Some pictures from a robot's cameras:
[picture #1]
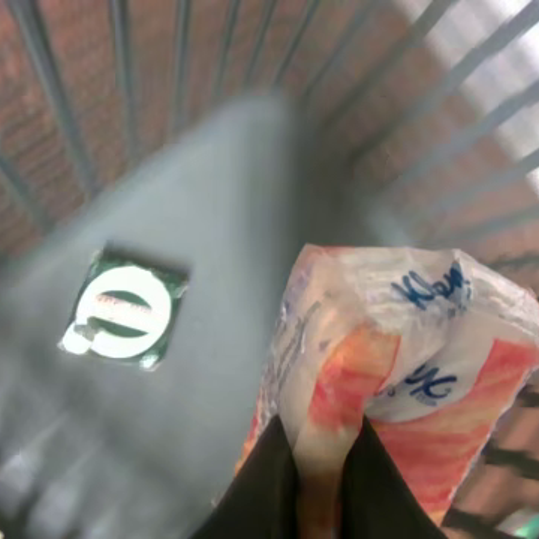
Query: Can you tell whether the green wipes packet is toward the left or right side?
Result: Left.
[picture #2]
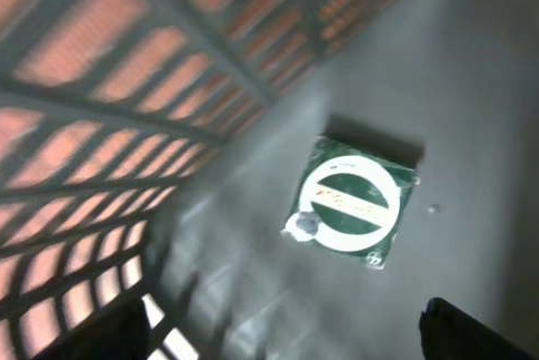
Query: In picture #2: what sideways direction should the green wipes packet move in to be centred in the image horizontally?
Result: Left.
